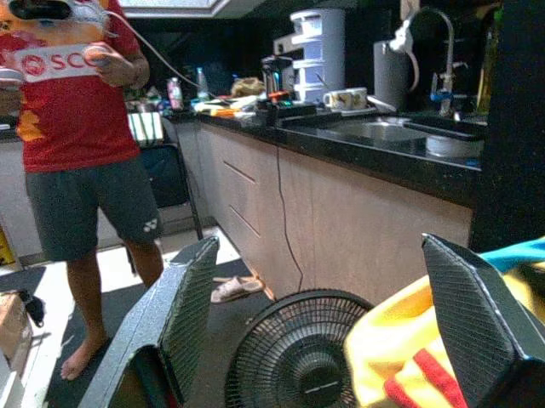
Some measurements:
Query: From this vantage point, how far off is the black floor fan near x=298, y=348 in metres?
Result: 0.582
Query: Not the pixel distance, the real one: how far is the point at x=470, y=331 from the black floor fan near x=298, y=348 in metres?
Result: 0.547
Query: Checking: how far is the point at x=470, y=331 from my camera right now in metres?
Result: 0.078
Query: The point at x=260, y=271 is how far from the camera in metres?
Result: 1.486
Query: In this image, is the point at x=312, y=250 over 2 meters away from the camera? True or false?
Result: False
